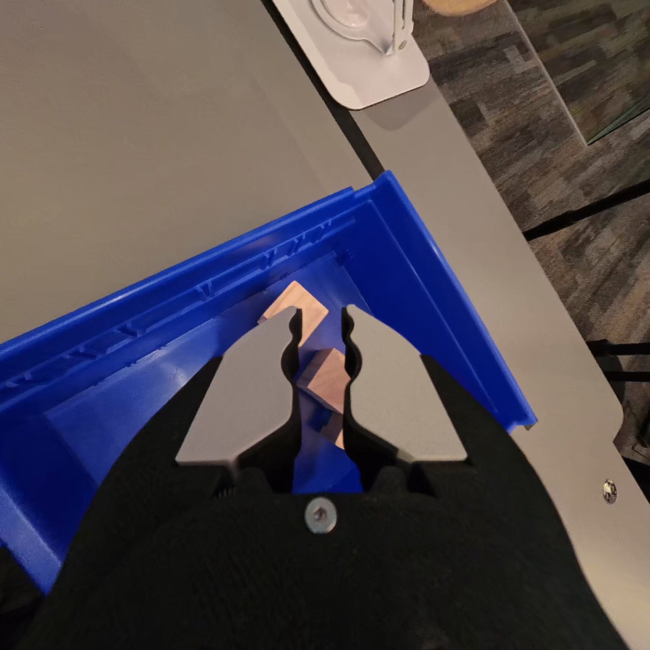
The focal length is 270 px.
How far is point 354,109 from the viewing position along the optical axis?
31.2cm

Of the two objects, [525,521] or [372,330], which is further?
[372,330]

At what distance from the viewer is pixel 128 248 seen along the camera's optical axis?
21.7cm

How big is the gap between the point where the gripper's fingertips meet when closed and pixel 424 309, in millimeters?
118

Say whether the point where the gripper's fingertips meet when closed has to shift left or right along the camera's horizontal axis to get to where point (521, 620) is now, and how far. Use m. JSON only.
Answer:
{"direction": "right", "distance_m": 0.029}

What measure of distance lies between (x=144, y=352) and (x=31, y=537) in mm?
110

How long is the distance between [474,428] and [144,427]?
3.38 inches

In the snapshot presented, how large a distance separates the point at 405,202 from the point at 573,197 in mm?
2284

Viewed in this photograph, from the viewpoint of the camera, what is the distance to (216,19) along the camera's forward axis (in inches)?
10.59

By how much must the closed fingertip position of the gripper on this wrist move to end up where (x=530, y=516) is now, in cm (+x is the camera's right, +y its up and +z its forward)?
(4.2, -4.4, -9.2)

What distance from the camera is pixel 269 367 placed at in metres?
0.09

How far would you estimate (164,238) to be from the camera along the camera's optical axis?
0.746 ft

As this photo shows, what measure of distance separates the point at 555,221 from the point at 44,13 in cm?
90.1

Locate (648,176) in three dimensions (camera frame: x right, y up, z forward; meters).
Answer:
(2.532, 1.159, 2.134)

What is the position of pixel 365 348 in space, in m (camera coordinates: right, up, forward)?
(0.015, -0.009, 0.100)

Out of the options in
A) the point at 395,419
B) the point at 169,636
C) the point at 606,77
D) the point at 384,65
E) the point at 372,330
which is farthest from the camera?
the point at 606,77

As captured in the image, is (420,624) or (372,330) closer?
(420,624)

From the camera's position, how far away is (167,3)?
254mm

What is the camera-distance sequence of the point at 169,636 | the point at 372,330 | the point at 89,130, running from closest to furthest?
1. the point at 169,636
2. the point at 372,330
3. the point at 89,130

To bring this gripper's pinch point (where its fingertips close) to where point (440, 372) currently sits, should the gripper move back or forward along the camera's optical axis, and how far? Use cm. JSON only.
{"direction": "back", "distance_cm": 5.7}

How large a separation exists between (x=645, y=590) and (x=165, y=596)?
744mm

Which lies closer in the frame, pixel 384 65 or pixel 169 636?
pixel 169 636

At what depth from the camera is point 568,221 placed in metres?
0.64

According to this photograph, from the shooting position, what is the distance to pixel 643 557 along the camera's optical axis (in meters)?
0.43

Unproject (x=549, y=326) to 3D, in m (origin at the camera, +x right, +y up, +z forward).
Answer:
(0.311, -0.002, 0.378)

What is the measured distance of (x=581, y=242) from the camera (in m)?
1.69

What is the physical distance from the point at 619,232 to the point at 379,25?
2.49 m
